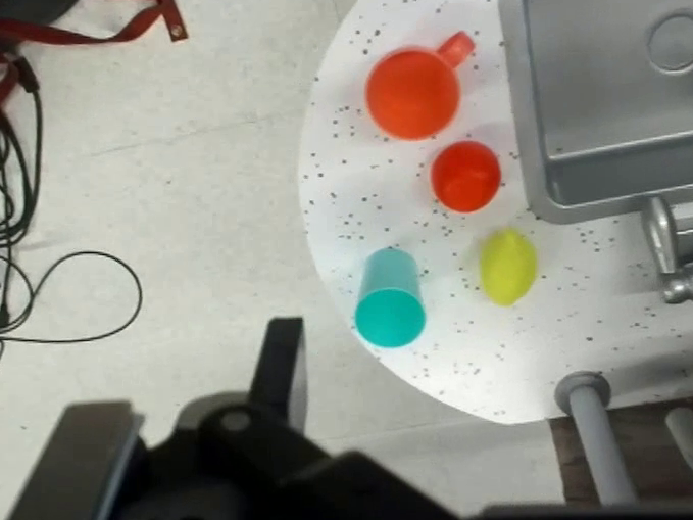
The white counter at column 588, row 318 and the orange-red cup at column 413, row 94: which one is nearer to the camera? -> The orange-red cup
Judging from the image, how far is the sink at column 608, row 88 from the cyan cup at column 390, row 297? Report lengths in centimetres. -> 22.4 cm
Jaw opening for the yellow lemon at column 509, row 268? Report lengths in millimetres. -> 40 mm
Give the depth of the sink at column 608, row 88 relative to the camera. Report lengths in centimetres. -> 54.3 cm
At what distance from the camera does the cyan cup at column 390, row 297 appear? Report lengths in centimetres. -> 48.8 cm
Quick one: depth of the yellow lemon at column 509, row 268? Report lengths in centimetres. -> 51.7 cm
